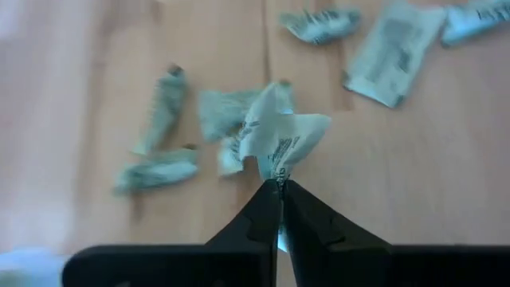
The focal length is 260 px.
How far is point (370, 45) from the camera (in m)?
0.143
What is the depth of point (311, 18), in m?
0.151
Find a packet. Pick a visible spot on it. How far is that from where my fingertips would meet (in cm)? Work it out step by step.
Where the fingertips would meet: at (281, 191), depth ≈ 11.0 cm
Packet: at (383, 68), depth ≈ 13.8 cm
Forward = object depth − fingertip depth = 13.8 − 11.0 = 2.8 cm
Right of the fingertips ≈ 5.8 cm
Down from the fingertips ≈ -6.0 cm
Distance = √(forward² + right² + down²) = √(2.8² + 5.8² + (-6.0)²) = 8.8 cm
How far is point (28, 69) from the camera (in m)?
0.204
